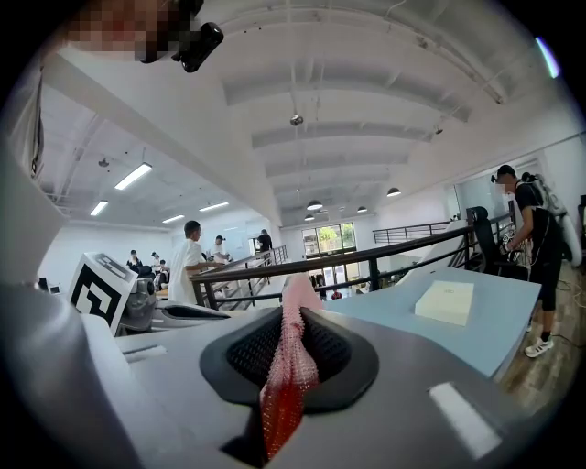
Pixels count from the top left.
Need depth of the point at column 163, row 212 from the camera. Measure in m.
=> Seen from the camera, the point at column 163, row 212 lies at a depth of 5.28 metres.
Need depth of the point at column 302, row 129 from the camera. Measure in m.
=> Seen from the camera, the point at column 302, row 129 lies at a depth of 2.99 metres.
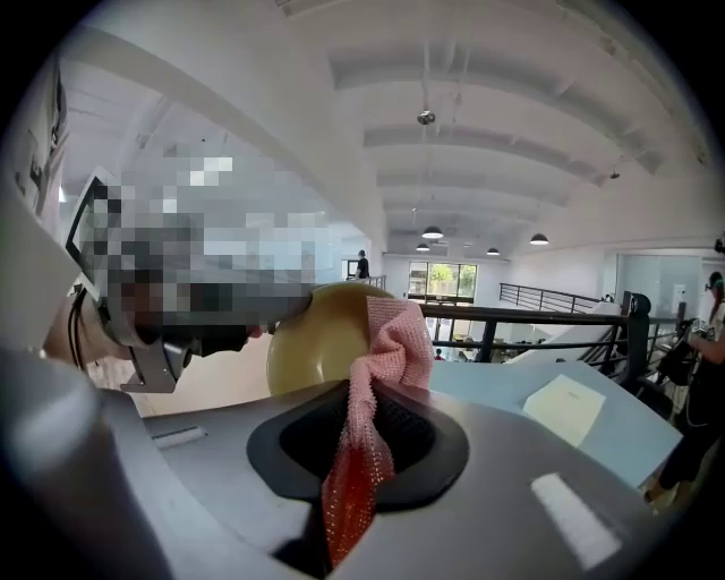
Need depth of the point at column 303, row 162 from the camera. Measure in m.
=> Seen from the camera, the point at column 303, row 162 lies at a depth of 1.37 metres.
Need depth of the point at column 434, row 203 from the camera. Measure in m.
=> Seen from the camera, the point at column 434, row 203 lies at a depth of 5.15 metres.
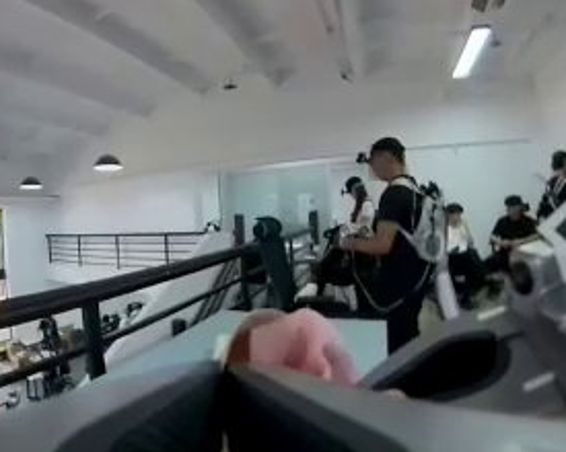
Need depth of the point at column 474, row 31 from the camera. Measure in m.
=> Seen from the camera, the point at column 474, row 31 lies at a depth of 2.73 metres.
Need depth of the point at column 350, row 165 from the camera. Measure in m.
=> Seen from the camera, the point at column 350, row 165 lies at a depth of 5.48 metres.
